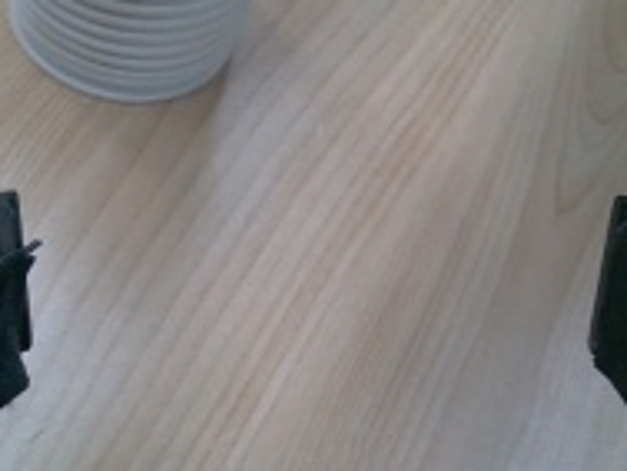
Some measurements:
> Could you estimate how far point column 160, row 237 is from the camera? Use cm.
It's roughly 19.4 cm from the lens.
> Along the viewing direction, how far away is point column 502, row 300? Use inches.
It's 8.7 in away.
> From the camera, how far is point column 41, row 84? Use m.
0.203 m or so.
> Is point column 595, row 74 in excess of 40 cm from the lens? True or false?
false
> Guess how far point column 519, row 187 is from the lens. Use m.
Point column 519, row 187 sits about 0.242 m away.
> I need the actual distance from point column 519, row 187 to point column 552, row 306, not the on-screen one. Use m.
Straight line: 0.041 m.
